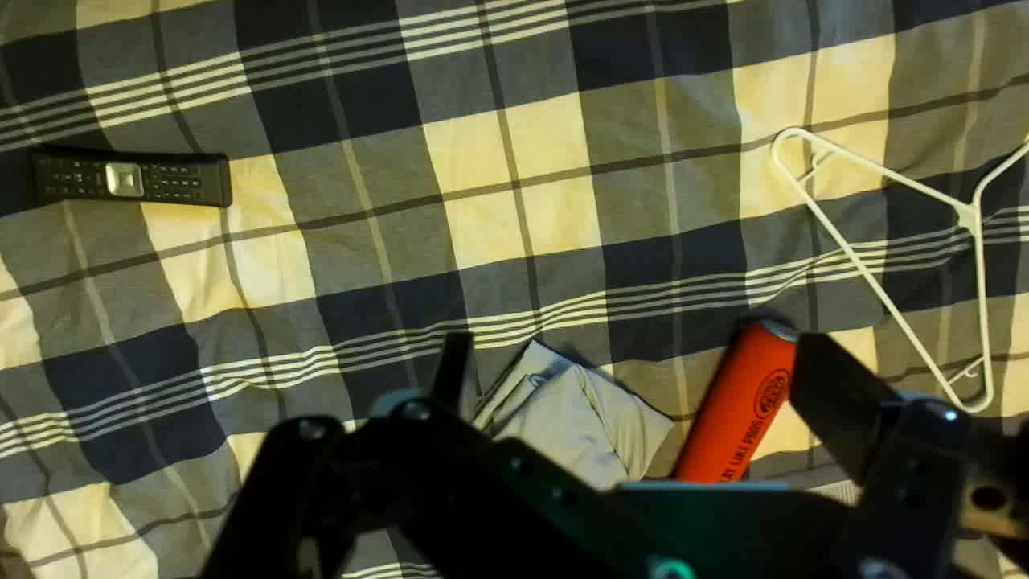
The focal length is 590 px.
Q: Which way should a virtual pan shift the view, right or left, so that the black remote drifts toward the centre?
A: Left
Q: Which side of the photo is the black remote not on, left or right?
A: Right
